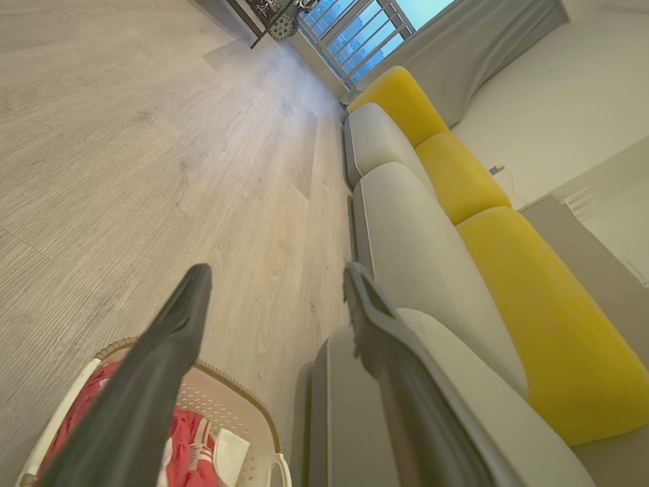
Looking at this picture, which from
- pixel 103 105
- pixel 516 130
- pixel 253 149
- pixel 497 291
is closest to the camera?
pixel 103 105

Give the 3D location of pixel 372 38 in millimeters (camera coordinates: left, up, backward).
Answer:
(-521, 2232, -3567)

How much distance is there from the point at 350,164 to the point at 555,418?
1.57m

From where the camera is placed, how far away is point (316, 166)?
1.81 metres

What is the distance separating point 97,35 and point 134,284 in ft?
2.71

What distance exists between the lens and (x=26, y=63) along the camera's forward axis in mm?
631

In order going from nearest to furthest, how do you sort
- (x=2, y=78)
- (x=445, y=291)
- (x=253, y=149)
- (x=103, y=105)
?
1. (x=2, y=78)
2. (x=103, y=105)
3. (x=445, y=291)
4. (x=253, y=149)

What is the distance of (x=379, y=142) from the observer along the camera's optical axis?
204.5 centimetres

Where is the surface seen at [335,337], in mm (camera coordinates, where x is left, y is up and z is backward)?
(-23, -220, -789)

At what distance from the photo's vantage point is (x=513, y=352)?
4.035ft

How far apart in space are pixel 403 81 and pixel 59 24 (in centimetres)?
253.9

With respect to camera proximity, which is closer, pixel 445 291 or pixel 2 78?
pixel 2 78

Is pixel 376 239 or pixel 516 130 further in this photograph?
pixel 516 130

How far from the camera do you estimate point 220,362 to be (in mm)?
656

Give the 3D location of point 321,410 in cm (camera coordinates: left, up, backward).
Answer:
(0.8, -34.2, -68.6)

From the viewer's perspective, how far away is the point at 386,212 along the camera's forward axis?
59.63 inches

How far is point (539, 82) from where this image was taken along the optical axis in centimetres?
304.2

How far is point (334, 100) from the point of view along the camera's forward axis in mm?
3329

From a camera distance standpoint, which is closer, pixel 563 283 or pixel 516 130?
pixel 563 283

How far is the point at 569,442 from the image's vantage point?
1.21 m

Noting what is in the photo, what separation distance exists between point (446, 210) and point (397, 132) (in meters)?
0.68

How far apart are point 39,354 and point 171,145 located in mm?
651

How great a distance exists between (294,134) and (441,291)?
1.18 m
